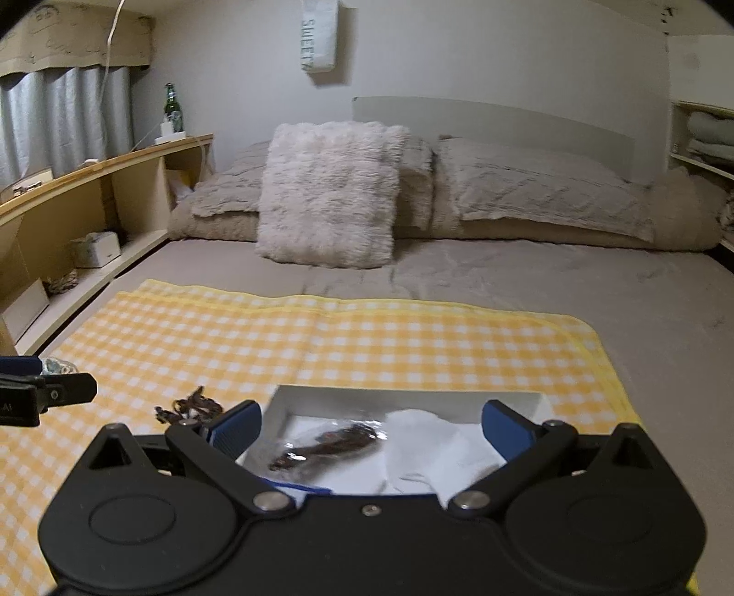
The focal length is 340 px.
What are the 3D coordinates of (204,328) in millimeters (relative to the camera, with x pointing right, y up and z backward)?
(-307, -17, -561)

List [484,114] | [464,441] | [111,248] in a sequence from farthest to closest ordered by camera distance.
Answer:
[484,114] > [111,248] > [464,441]

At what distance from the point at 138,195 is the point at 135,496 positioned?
1.179 m

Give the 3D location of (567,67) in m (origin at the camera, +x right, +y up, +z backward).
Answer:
(0.716, 0.936, -0.861)

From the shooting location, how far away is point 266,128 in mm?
1075

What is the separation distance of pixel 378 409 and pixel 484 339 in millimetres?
231

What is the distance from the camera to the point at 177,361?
0.483m

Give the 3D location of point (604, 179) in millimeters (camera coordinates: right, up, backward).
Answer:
(748, 452, -865)

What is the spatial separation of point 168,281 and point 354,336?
49.5cm

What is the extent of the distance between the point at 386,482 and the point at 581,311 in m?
0.501

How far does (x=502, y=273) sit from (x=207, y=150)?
1142 mm

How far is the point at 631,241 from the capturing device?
0.826 metres

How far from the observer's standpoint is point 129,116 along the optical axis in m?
0.896

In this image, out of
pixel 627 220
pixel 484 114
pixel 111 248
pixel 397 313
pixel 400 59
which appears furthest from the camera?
pixel 484 114

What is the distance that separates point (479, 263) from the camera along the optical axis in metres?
0.770

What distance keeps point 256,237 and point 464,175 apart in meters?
0.603

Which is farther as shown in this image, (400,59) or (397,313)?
(400,59)

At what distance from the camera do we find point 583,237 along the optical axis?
84.8 centimetres

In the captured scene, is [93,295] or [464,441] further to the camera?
[93,295]

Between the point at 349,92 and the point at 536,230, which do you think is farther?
the point at 349,92

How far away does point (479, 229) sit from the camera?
876 mm

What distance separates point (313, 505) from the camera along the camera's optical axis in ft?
0.184

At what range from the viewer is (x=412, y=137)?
3.305 feet
